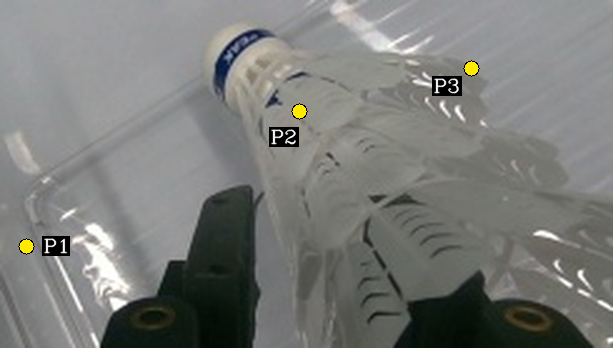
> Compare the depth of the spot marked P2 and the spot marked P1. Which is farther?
The spot marked P1
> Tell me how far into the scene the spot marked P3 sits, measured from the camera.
0.181 m
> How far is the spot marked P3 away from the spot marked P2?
0.078 m
